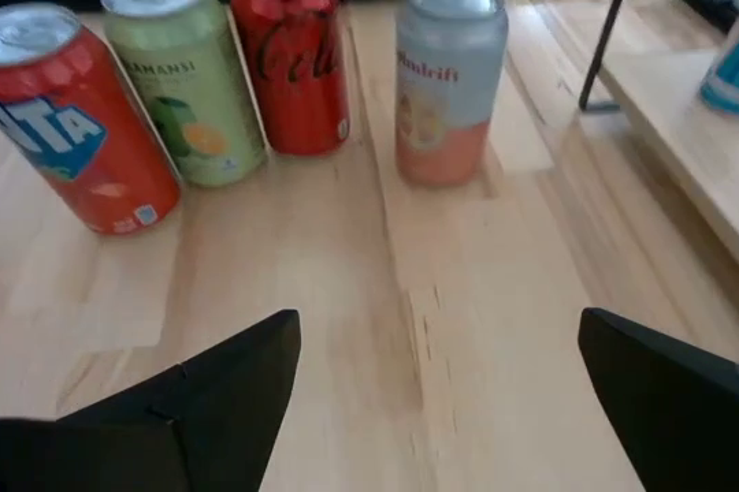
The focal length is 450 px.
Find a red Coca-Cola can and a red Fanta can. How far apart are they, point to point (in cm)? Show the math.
Red Coca-Cola can: at (290, 75), depth ≈ 27.8 cm
Red Fanta can: at (63, 116), depth ≈ 21.8 cm
Difference in the image plane ≈ 10.7 cm
Depth difference = 27.8 - 21.8 = 6.0 cm
Total distance = √(difference in the image plane² + depth difference²) = √(10.7² + 6.0²) = 12.3 cm
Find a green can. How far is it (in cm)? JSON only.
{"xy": [188, 89], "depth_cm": 25.4}
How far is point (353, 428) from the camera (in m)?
0.221
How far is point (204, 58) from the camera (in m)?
0.247
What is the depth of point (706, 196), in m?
0.262
